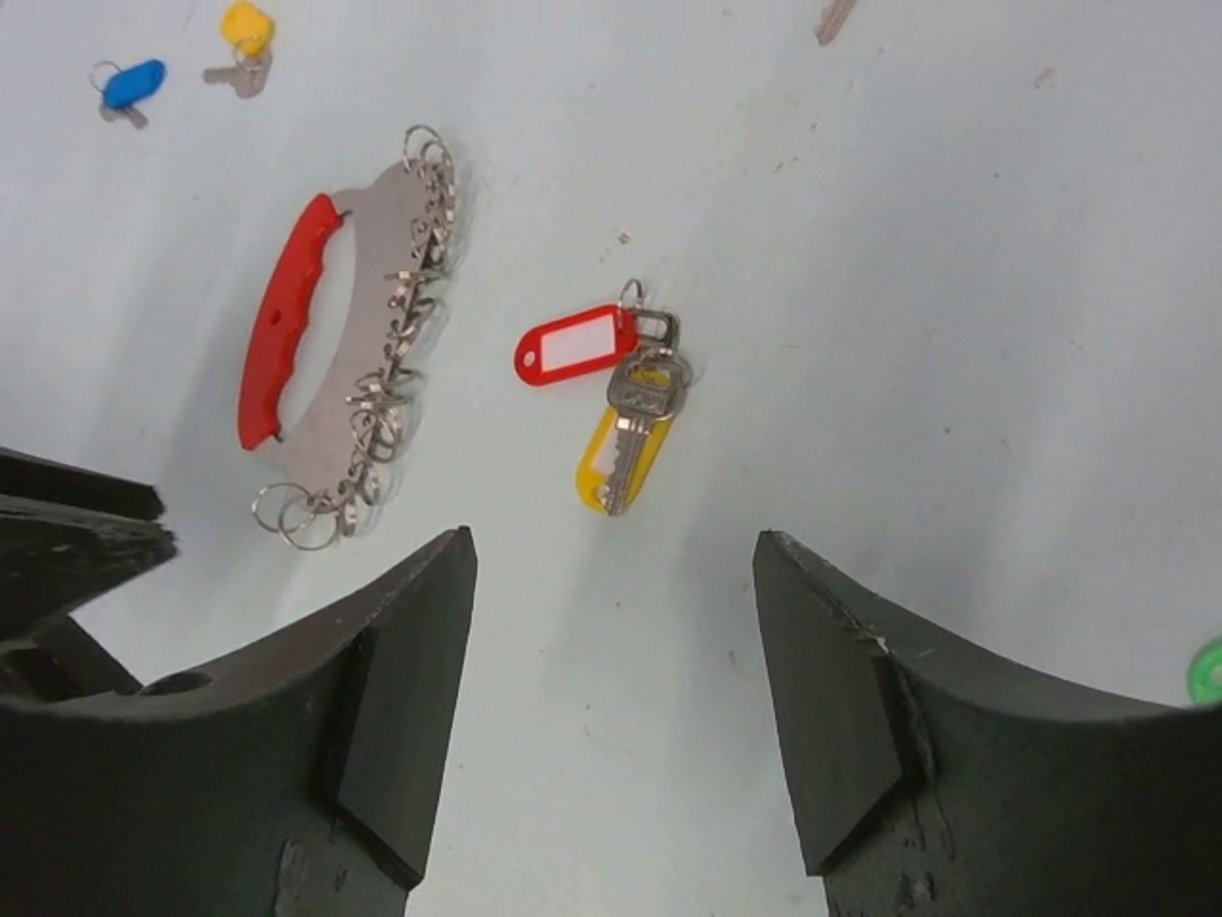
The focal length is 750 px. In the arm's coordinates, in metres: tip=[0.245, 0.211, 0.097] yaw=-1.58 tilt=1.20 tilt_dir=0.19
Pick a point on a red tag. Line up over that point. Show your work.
Red tag: pixel (587, 342)
Where the gripper would land: (742, 585)
Error right in the image ≈ -0.048 m
Error up in the image ≈ 0.084 m
Image right, in the arm's axes = (cos(yaw), sin(yaw)) = (cos(-1.58), sin(-1.58)) = (-0.009, -1.000)
Image up, in the arm's axes = (-sin(yaw), cos(yaw)) = (1.000, -0.009)
Move = error right × image right + error up × image up = -0.048 × (-0.009, -1.000) + 0.084 × (1.000, -0.009) = (0.084, 0.047) m
Goal = tip + move = (0.245, 0.211) + (0.084, 0.047) = (0.329, 0.258) m
Distance to move = √(0.084² + 0.047²) = 0.096 m
Already lined up (within 0.02 m)? 0.096 ≥ 0.02, so no
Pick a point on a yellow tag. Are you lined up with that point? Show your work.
Yellow tag: pixel (600, 453)
Where the gripper would land: (742, 585)
Error right in the image ≈ -0.044 m
Error up in the image ≈ 0.045 m
Image right, in the arm's axes = (cos(yaw), sin(yaw)) = (cos(-1.58), sin(-1.58)) = (-0.009, -1.000)
Image up, in the arm's axes = (-sin(yaw), cos(yaw)) = (1.000, -0.009)
Move = error right × image right + error up × image up = -0.044 × (-0.009, -1.000) + 0.045 × (1.000, -0.009) = (0.045, 0.044) m
Goal = tip + move = (0.245, 0.211) + (0.045, 0.044) = (0.290, 0.255) m
Distance to move = √(0.045² + 0.044²) = 0.063 m
Lined up (within 0.02 m)? 0.063 ≥ 0.02, so no
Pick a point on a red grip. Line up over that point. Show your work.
Red grip: pixel (281, 319)
Where the gripper would land: (742, 585)
Error right in the image ≈ -0.196 m
Error up in the image ≈ 0.122 m
Image right, in the arm's axes = (cos(yaw), sin(yaw)) = (cos(-1.58), sin(-1.58)) = (-0.009, -1.000)
Image up, in the arm's axes = (-sin(yaw), cos(yaw)) = (1.000, -0.009)
Move = error right × image right + error up × image up = -0.196 × (-0.009, -1.000) + 0.122 × (1.000, -0.009) = (0.124, 0.195) m
Goal = tip + move = (0.245, 0.211) + (0.124, 0.195) = (0.369, 0.406) m
Distance to move = √(0.124² + 0.195²) = 0.231 m
Already lined up (within 0.02 m)? 0.231 ≥ 0.02, so no
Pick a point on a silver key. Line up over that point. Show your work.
Silver key: pixel (646, 390)
Where the gripper would land: (742, 585)
Error right in the image ≈ -0.027 m
Error up in the image ≈ 0.063 m
Image right, in the arm's axes = (cos(yaw), sin(yaw)) = (cos(-1.58), sin(-1.58)) = (-0.009, -1.000)
Image up, in the arm's axes = (-sin(yaw), cos(yaw)) = (1.000, -0.009)
Move = error right × image right + error up × image up = -0.027 × (-0.009, -1.000) + 0.063 × (1.000, -0.009) = (0.063, 0.026) m
Goal = tip + move = (0.245, 0.211) + (0.063, 0.026) = (0.308, 0.237) m
Distance to move = √(0.063² + 0.026²) = 0.068 m
Already lined up (within 0.02 m)? 0.068 ≥ 0.02, so no
